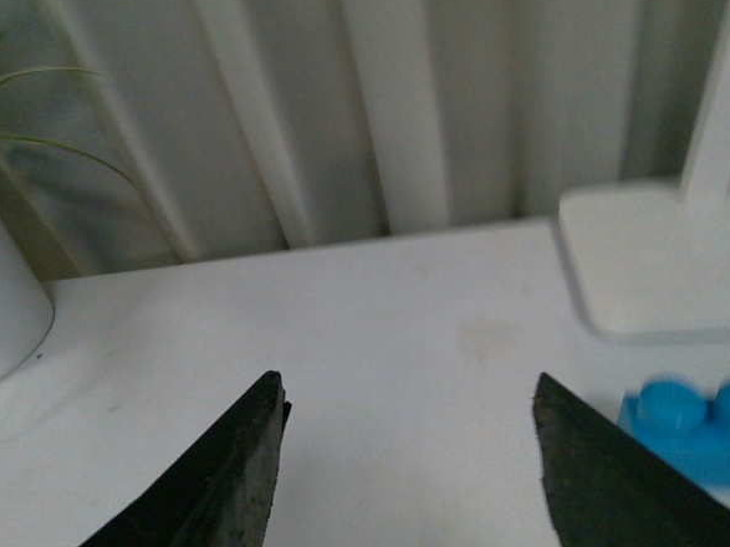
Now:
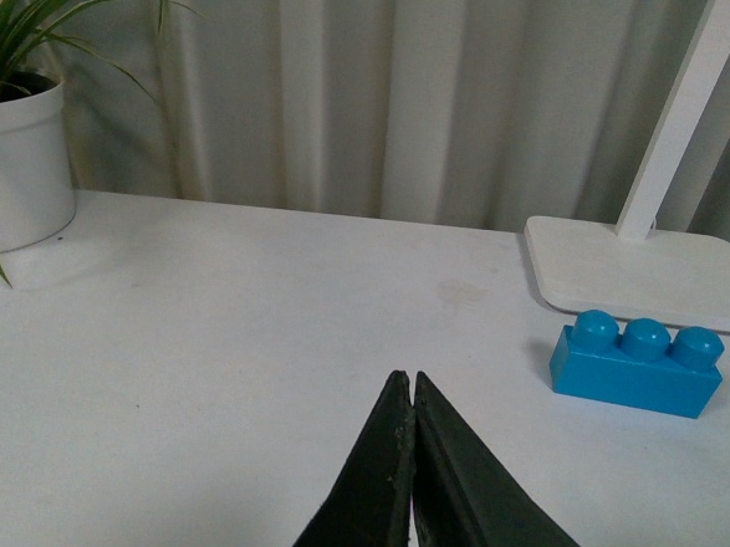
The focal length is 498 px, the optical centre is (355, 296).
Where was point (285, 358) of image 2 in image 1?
hidden
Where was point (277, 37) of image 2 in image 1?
[209, 60]
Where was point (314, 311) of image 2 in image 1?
[310, 405]
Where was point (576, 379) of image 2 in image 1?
hidden
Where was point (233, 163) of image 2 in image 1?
[208, 209]
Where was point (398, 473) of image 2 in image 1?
on the gripper
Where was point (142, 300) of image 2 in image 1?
[121, 428]
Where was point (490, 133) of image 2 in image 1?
[491, 102]
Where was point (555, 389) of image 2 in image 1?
hidden
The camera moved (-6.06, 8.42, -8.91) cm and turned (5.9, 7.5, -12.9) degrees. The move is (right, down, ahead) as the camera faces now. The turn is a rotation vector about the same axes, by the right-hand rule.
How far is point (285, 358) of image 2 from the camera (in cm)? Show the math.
In image 1: hidden, so can't triangulate
Depth ~ 37.0 cm
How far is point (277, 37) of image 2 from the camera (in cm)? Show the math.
In image 1: (209, 60)
Lens distortion: small
Without the rotation = (209, 60) rotated by (-5.9, -7.5, 12.9) degrees = (196, 79)
Disparity in x = 196 - 277 = -81 px
Pixels from centre = 196 - 355 = -159 px
Depth = (focal length * move right - pixels from centre * move ahead) / disparity = (498 * (-6.06) - (-159) * (-8.91)) / (-81) = (-3017.88 - 1416.69) / (-81) = -4434.57 / (-81) = 54.7 cm
